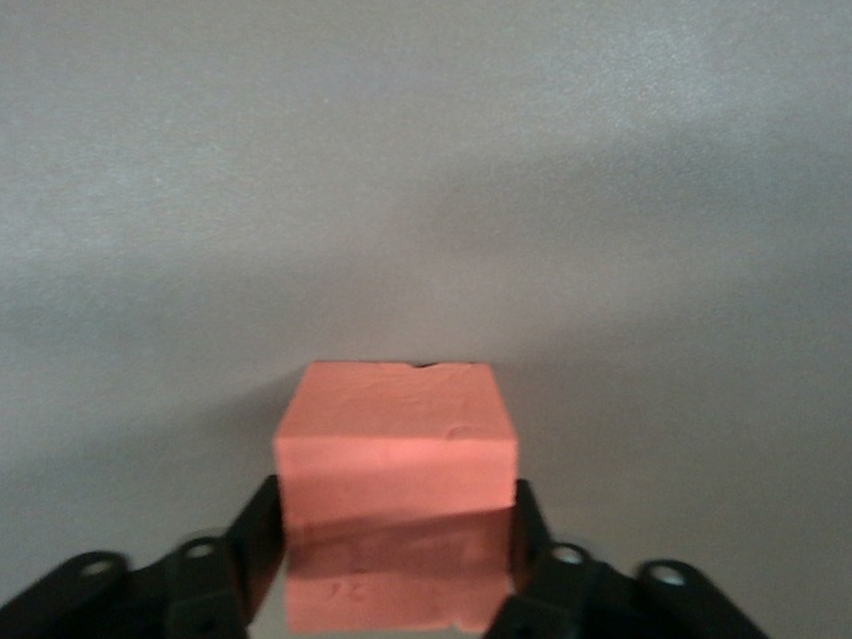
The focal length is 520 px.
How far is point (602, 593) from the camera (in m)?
0.106
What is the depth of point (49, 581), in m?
0.100
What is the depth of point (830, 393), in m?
0.187
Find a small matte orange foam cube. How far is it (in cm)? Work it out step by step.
Location: (397, 453)
Edge pixels: (282, 497), (513, 497)
Size in pixels = 513 − 282 = 231 px
Real size ≈ 5.7 cm
Distance from the camera = focal length × real size ÷ size in pixels = 520 × 5.7 ÷ 231 = 12.8 cm
